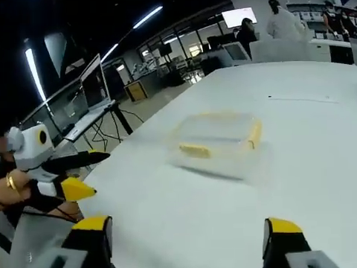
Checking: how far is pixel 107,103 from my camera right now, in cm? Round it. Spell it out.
Sixty-six centimetres.
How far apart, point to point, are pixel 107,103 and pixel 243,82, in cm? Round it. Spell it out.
Sixty-three centimetres.
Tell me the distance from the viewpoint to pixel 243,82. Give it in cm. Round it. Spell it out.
Sixty-five centimetres.
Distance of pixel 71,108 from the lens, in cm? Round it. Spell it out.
Four hundred fifty centimetres.
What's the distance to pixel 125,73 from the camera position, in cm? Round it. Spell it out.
Five hundred twenty-eight centimetres.
